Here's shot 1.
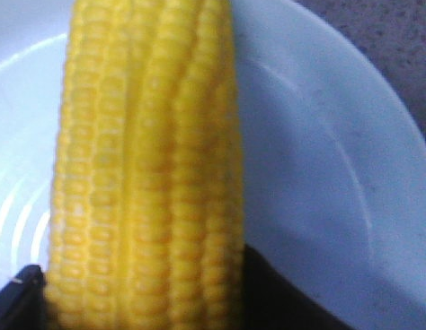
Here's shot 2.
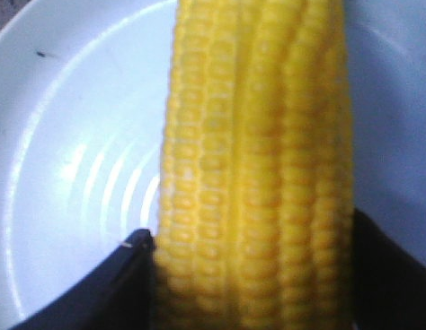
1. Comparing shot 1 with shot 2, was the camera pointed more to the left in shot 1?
no
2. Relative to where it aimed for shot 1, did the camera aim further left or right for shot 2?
left
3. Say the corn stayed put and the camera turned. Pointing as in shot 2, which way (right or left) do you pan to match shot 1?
right
